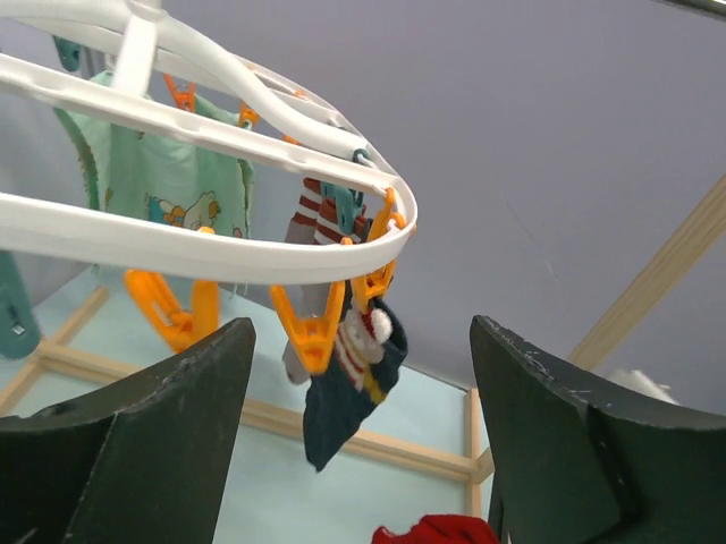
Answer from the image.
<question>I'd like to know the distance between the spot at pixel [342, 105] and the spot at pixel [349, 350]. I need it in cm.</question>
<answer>Around 33.2 centimeters</answer>
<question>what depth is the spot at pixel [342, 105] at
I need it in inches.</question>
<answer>Around 20.7 inches</answer>
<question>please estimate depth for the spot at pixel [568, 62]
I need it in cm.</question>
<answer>Around 44.0 centimeters</answer>
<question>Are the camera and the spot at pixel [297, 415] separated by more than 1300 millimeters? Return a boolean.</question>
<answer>False</answer>
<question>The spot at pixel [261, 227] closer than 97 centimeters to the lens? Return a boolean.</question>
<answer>True</answer>
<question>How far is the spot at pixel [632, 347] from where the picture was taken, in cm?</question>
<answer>Around 62.4 centimeters</answer>
